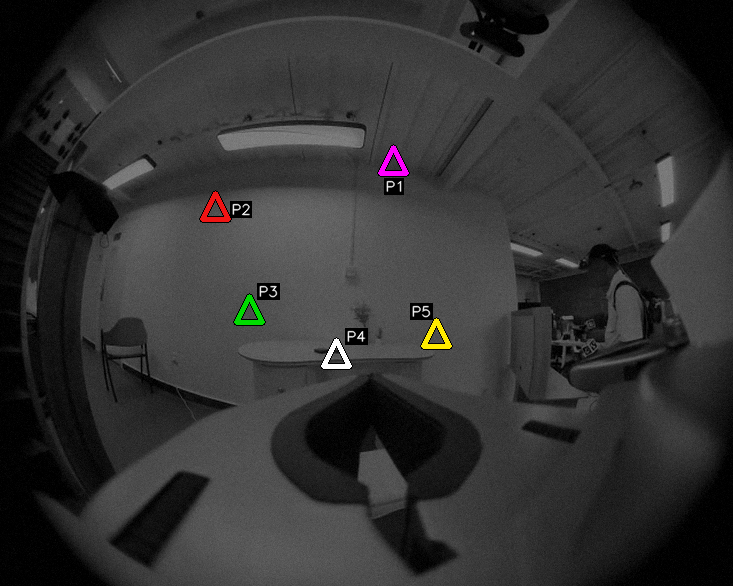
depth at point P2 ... 1.37 meters.
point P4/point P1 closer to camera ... Point P4.
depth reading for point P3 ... 1.33 meters.
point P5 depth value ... 1.55 meters.
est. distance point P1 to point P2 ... 1.99 meters.
